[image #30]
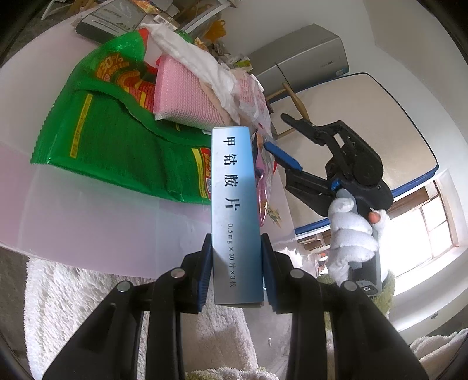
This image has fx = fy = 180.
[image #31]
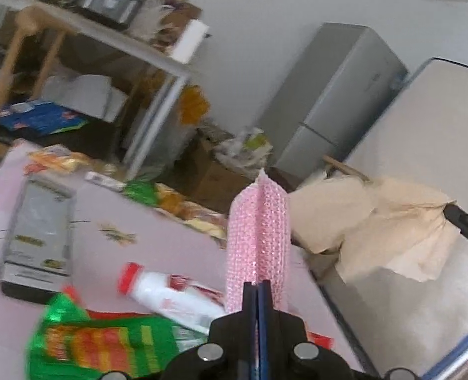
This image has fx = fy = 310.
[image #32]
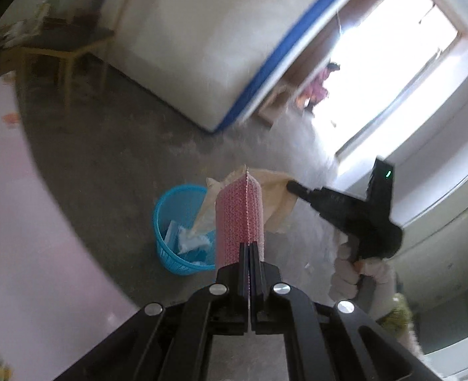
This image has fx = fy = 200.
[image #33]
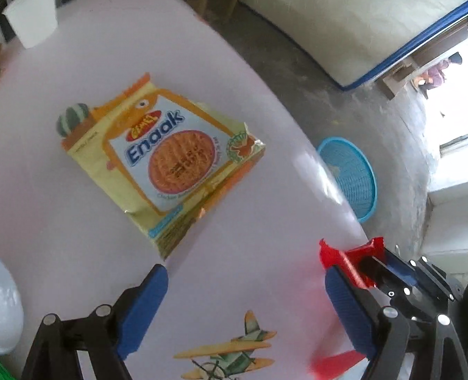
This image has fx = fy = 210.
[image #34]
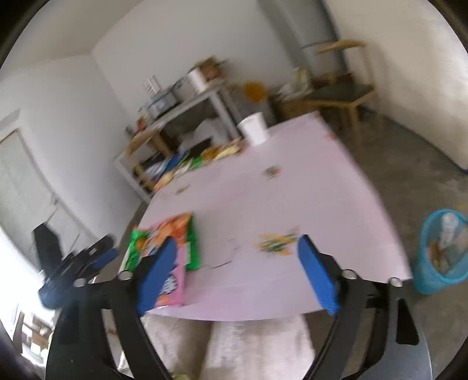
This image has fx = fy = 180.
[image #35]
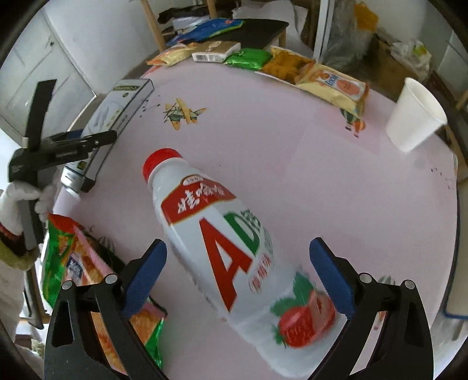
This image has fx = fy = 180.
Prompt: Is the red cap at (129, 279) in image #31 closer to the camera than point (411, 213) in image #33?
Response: Yes

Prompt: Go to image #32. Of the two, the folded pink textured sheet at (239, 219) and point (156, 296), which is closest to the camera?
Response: The folded pink textured sheet at (239, 219)

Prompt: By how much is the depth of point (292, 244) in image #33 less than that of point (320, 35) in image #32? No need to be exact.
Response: 1.37 m

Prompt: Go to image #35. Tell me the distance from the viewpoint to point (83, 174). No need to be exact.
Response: 0.17 m

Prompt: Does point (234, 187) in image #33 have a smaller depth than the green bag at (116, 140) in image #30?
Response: No

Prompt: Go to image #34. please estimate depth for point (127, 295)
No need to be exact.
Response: 0.07 m

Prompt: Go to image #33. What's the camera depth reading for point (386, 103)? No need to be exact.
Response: 1.28 m

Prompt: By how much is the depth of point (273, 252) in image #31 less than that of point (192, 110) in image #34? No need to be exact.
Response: 1.93 m

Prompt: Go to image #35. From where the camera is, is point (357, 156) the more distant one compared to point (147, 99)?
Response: No

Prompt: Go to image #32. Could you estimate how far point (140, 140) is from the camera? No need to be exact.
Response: 0.88 m

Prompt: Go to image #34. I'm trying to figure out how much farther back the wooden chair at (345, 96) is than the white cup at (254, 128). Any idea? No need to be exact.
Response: 0.20 m

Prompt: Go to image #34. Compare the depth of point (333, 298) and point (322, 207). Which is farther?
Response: Point (322, 207)

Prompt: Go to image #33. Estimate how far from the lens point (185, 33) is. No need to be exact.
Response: 0.19 m

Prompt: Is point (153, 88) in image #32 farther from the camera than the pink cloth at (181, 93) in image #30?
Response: Yes

